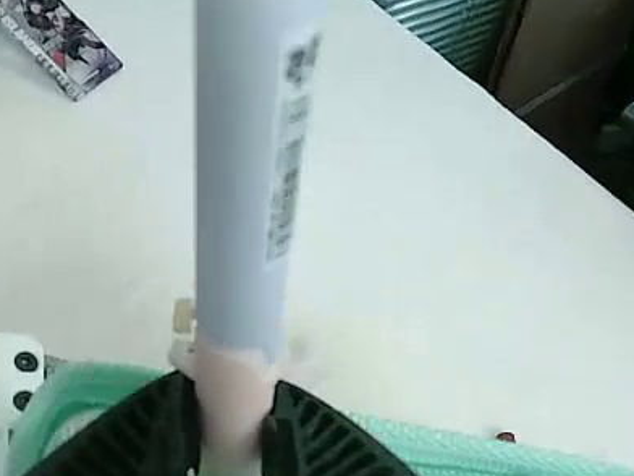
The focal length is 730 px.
Prompt: how far is the white marker at pixel column 246, row 131 from pixel column 181, row 46 in real life
Reply in plain English.
Response: About 471 mm, straight-line.

Prompt: Work out how far pixel column 411, row 146 is from the camera's viewpoint. Reply in plain English.
Response: 519 mm from the camera.

Prompt: Answer this for the image: the white marker at pixel column 246, row 131 closer to the camera than pixel column 528, row 295? True or false?
Response: true

Prompt: Is pixel column 510, row 316 nearer than 1000 mm to the camera or not? True or false?
Response: true

